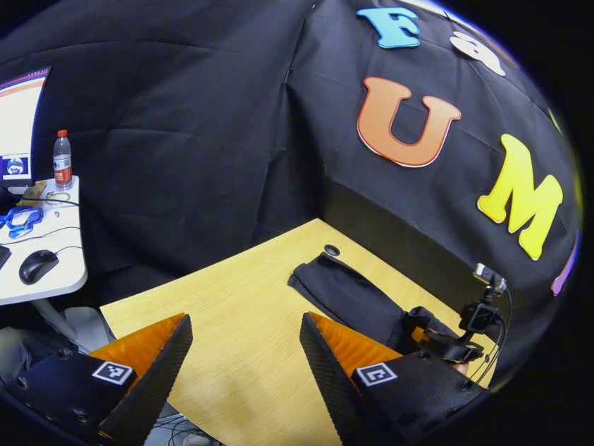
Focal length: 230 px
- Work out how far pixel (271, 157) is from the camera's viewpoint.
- around 83.8 centimetres
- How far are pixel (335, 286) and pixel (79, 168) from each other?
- around 79.0 centimetres
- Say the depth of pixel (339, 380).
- around 7.3 centimetres
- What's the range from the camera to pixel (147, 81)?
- around 40.5 centimetres
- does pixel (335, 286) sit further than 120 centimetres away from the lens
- no
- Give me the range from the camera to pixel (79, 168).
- around 39.5 centimetres
